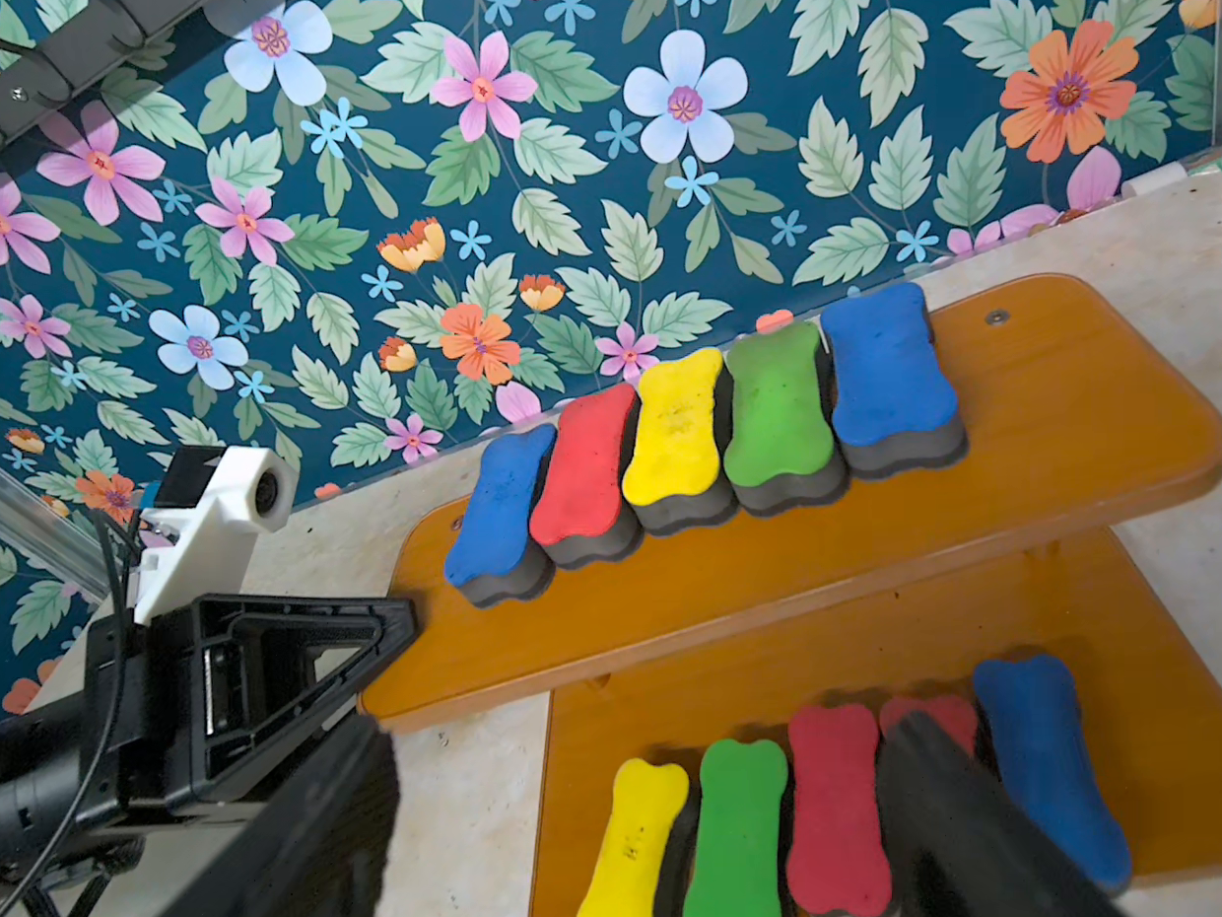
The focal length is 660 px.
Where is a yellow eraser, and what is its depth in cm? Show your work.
Position in the image: (631, 861)
Endpoints: (597, 862), (689, 875)
Size in the image = √((689 - 597)² + (875 - 862)²) = 93 px
Actual size ≈ 3.8 cm
Distance from the camera = focal length × actual size / size in the image = 660 × 3.8 / 93 = 27.0 cm
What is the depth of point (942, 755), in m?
0.08
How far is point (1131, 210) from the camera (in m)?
0.46
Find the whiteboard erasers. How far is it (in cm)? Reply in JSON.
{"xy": [675, 440], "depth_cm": 23.4}
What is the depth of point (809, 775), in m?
0.27
